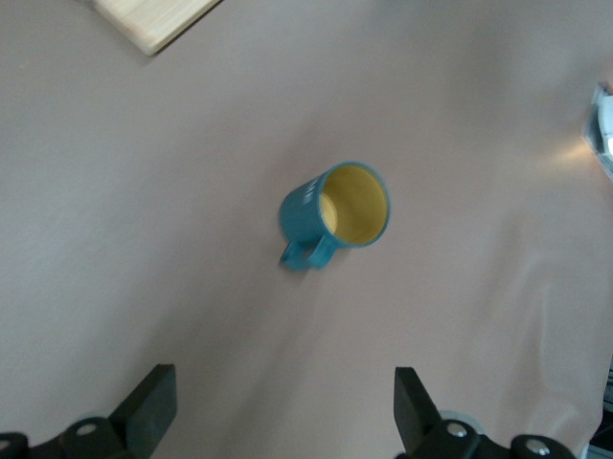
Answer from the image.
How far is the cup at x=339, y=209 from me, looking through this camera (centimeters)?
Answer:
That's 41.0 centimeters.
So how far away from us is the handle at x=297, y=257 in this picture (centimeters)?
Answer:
About 38.2 centimeters from the camera.
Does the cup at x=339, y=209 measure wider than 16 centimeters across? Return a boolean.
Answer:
False
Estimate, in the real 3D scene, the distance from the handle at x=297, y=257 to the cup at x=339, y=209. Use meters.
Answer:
Somewhere around 0.074 meters.
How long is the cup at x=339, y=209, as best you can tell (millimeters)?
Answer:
Looks like 118 millimeters.
